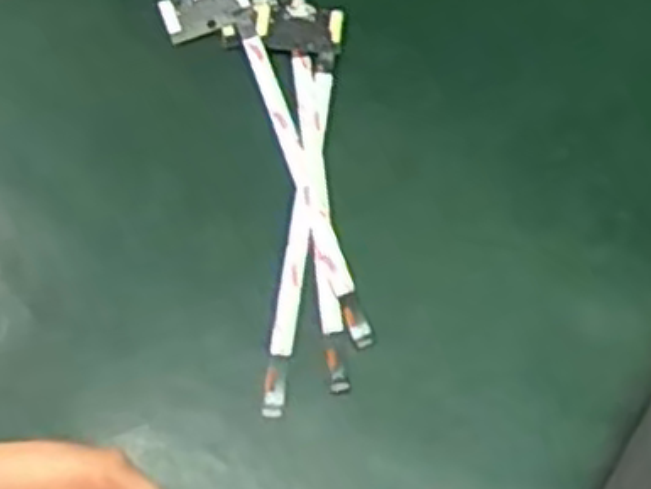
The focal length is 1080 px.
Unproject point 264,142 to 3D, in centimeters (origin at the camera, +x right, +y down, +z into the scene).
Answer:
(-2.4, -4.0, 42.9)

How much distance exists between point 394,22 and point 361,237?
0.104 metres

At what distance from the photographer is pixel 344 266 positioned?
411 mm

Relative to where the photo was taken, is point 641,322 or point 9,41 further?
point 9,41

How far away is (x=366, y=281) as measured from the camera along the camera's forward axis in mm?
409

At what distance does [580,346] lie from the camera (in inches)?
15.63

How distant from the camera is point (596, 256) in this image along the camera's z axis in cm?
41.9

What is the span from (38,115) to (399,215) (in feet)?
0.512

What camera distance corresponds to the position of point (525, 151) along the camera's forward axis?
439mm

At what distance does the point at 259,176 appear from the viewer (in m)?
0.424

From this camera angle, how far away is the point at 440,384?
39.0 centimetres

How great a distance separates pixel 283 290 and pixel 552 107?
142 mm

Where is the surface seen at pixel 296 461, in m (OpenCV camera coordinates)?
(-0.010, 0.075, 0.379)

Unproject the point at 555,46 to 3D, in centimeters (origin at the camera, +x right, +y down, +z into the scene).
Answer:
(10.0, -8.6, 46.2)

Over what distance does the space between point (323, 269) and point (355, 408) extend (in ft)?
0.178

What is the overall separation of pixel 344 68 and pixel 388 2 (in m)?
0.040

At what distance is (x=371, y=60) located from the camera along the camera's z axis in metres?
0.455

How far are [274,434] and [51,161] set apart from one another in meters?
0.149

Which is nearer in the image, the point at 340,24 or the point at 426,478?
the point at 426,478

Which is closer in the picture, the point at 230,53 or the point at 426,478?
the point at 426,478

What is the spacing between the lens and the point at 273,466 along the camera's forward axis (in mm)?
379
